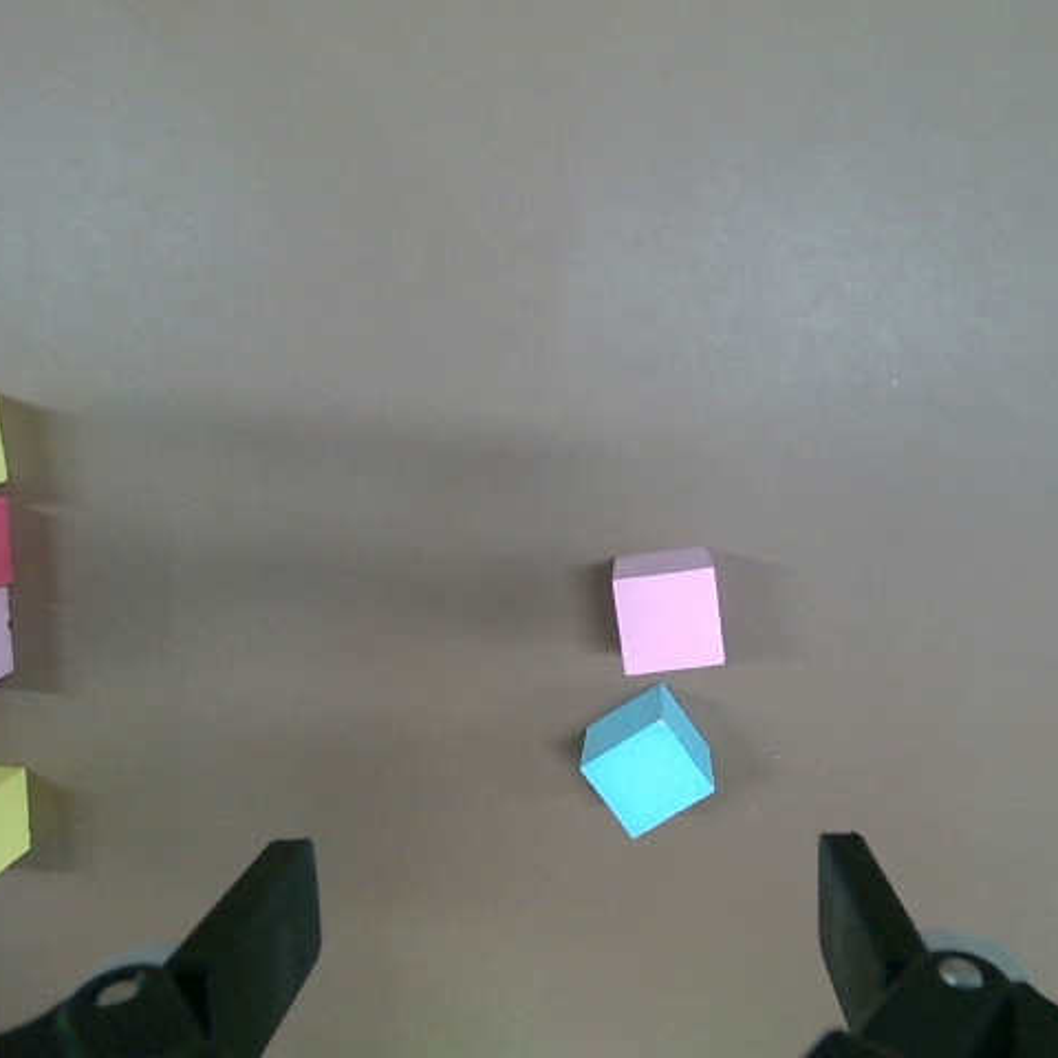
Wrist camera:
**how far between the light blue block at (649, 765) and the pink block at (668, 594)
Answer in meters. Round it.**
0.11m.

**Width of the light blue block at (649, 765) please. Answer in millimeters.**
75mm.

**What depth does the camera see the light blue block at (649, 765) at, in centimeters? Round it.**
52cm.

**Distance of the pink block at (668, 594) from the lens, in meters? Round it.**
0.49m.

